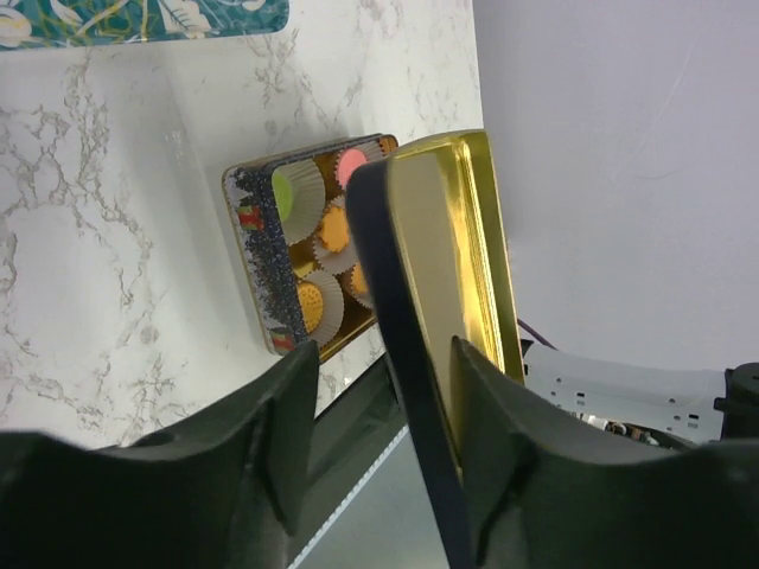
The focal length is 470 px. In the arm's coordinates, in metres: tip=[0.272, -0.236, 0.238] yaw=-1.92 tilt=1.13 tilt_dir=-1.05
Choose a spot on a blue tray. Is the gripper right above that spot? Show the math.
Blue tray: at (30, 23)
Spot straight below the gripper: (82, 293)
Gap right in the picture ≈ -0.018 m
Gap up in the picture ≈ 0.150 m
Picture right, in the arm's axes = (cos(yaw), sin(yaw)) = (cos(-1.92), sin(-1.92)) = (-0.342, -0.940)
Picture up, in the arm's axes = (-sin(yaw), cos(yaw)) = (0.940, -0.342)
Move = gap right × picture right + gap up × picture up = -0.018 × (-0.342, -0.940) + 0.150 × (0.940, -0.342) = (0.147, -0.034) m
Target = tip + move = (0.272, -0.236) + (0.147, -0.034) = (0.419, -0.270) m
Distance to move = √(0.147² + (-0.034)²) = 0.151 m
Lined up (within 0.02 m)? 0.151 ≥ 0.02, so no
